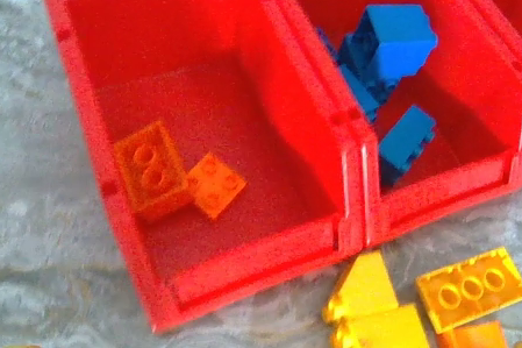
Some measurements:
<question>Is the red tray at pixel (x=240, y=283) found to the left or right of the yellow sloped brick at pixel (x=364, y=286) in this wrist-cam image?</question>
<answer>Left</answer>
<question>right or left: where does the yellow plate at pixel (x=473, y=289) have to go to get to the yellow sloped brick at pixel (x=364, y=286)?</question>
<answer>Left</answer>
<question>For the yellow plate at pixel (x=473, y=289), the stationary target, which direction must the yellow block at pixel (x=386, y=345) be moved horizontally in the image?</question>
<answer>Right</answer>
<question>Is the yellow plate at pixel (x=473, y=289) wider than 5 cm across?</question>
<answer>No</answer>
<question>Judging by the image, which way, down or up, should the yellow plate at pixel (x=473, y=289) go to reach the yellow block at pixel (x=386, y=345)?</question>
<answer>Down</answer>
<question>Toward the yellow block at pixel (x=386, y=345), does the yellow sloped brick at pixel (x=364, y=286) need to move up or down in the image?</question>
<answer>Down</answer>
